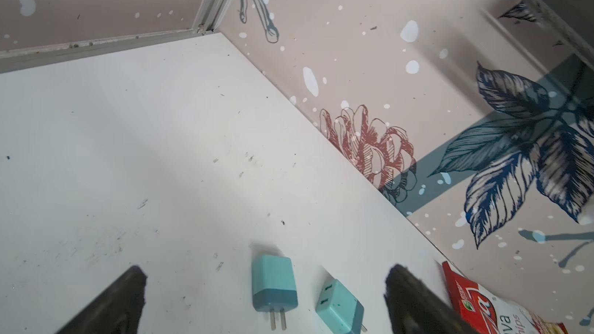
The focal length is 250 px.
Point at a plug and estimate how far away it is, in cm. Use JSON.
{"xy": [271, 268], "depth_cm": 25.7}
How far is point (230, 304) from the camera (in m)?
0.240
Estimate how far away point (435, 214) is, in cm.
55.6
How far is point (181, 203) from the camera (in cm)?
27.2
